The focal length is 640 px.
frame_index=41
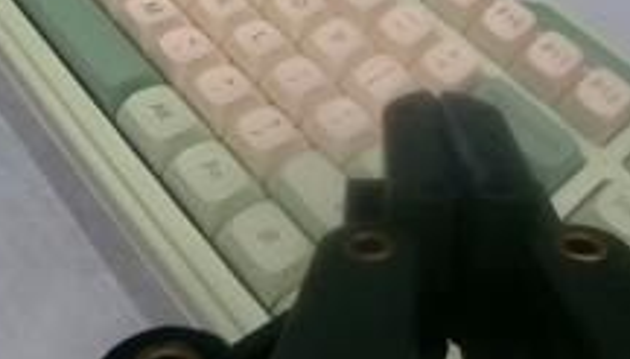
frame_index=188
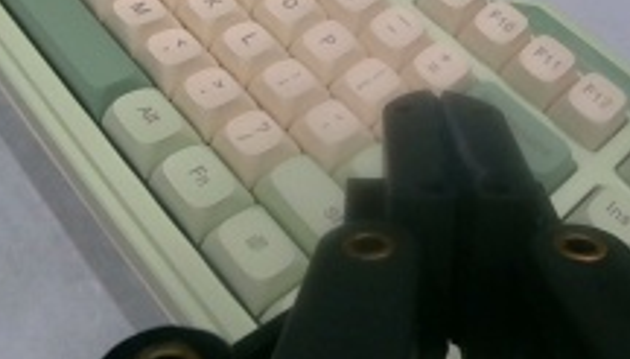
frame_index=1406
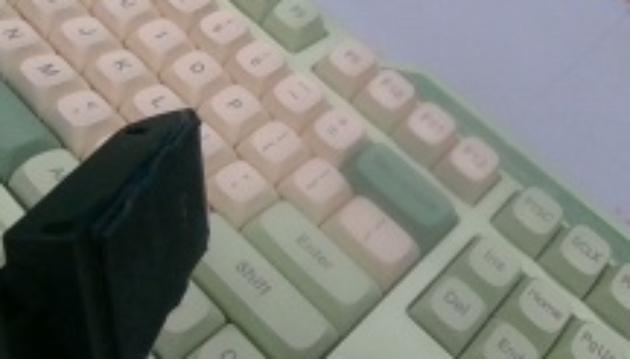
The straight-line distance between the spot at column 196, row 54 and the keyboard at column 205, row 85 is 1.4 cm.
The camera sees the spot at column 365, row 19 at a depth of 30.8 cm.
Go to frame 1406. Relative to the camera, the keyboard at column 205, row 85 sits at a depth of 21.0 cm.
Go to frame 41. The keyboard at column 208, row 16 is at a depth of 19.4 cm.
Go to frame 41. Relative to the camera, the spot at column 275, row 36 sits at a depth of 19.0 cm.
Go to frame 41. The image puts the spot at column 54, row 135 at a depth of 19.1 cm.
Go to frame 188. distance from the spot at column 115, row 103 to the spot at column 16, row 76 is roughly 3.6 cm
